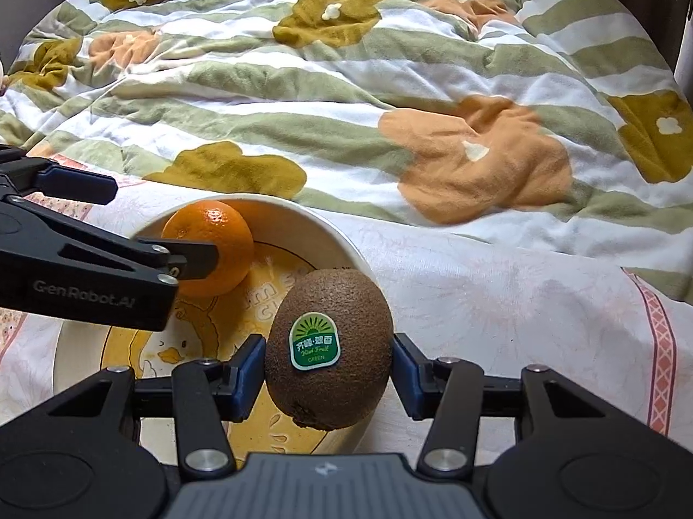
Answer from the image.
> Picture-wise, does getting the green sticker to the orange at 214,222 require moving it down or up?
Up.
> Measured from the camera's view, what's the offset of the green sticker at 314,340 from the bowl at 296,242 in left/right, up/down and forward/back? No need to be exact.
Right by 1cm, down by 3cm, back by 12cm.
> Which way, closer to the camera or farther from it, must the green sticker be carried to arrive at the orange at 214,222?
Farther.
